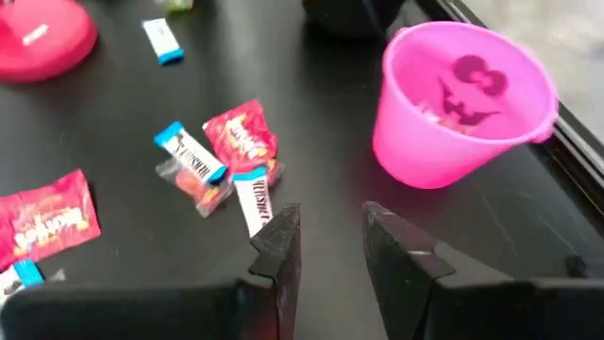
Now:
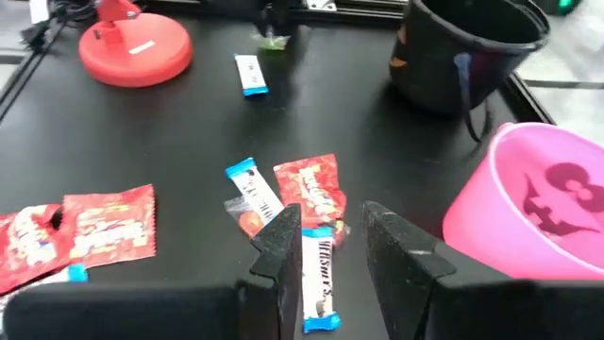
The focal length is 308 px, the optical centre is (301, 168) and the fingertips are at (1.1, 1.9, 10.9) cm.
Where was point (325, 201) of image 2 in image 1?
[255, 145]
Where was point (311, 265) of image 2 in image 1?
[248, 204]
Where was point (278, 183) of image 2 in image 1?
[209, 139]
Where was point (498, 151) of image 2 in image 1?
[398, 60]
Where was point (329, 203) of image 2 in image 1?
[261, 146]
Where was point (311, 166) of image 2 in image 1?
[238, 115]
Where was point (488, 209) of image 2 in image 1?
[403, 125]
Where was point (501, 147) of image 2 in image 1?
[401, 56]
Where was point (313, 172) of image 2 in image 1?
[241, 120]
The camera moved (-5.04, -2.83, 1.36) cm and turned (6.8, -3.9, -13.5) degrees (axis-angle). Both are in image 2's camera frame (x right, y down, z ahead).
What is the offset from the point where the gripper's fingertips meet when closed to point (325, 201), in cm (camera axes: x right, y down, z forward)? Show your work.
Same point in image 1: (255, 145)
Lens distortion: small
With the camera's turn undone = (255, 145) rotated by (-6.8, 3.9, 13.5) degrees = (278, 174)
Shift in x = 278 - 325 = -47 px
Pixels from centre = 278 - 301 = -23 px
Depth = (focal length * move right - pixels from centre * move ahead) / shift = (308 * (-5.04) - (-23) * 1.36) / (-47) = (-1552.32 - (-31.28)) / (-47) = -1521.04 / (-47) = 32.4 cm
Right of the camera = (x - centre x) * depth / focal length = (325 - 301) * 32.4 / 308 = 2.5 cm
Down from the camera = (y - centre y) * depth / focal length = (201 - 168) * 32.4 / 308 = 3.5 cm
From the fingertips = (right, down, depth) - fingertips = (2.5, 3.5, 32.4) - (1.1, 1.9, 10.9) = (1.4, 1.6, 21.5) cm
Between the fingers? no
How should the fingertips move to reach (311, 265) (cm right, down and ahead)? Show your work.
Same point in image 1: (248, 204)
Lens distortion: small
With the camera's turn undone = (248, 204) rotated by (-6.8, 3.9, 13.5) degrees = (257, 230)
Shift in x = 257 - 311 = -54 px
Pixels from centre = 257 - 301 = -44 px
Depth = (focal length * move right - pixels from centre * move ahead) / shift = (308 * (-5.04) - (-44) * 1.36) / (-54) = (-1552.32 - (-59.84)) / (-54) = -1492.48 / (-54) = 27.6 cm
Right of the camera = (x - centre x) * depth / focal length = (311 - 301) * 27.6 / 308 = 0.9 cm
Down from the camera = (y - centre y) * depth / focal length = (265 - 168) * 27.6 / 308 = 8.7 cm
From the fingertips = (right, down, depth) - fingertips = (0.9, 8.7, 27.6) - (1.1, 1.9, 10.9) = (-0.2, 6.8, 16.7) cm
Between the fingers? no
